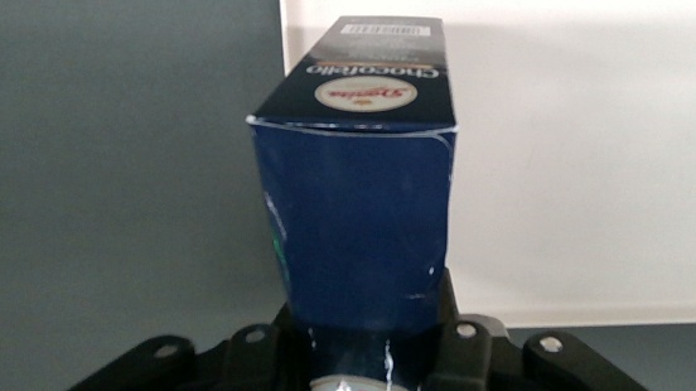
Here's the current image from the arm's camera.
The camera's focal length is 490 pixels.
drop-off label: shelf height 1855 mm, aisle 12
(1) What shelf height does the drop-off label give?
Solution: 1855 mm
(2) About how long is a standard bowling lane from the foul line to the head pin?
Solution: About 18.3 metres (60 feet)
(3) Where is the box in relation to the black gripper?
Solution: The box is held between the fingers of the black gripper.
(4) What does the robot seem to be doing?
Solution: It seems to be gripping a package to pick it up or move it.
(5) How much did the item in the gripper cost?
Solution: Can't tell from the photo.
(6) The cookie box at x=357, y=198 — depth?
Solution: 93 mm.
